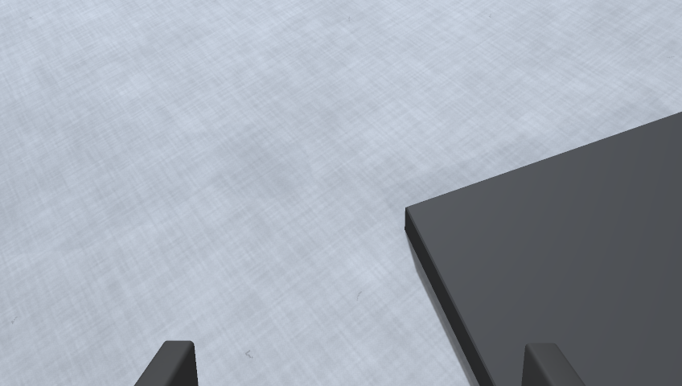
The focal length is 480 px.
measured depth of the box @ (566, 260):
22.9 centimetres.
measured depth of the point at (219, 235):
28.6 centimetres.
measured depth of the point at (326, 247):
27.4 centimetres.
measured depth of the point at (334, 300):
25.7 centimetres.
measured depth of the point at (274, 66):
36.2 centimetres.
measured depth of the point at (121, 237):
29.1 centimetres.
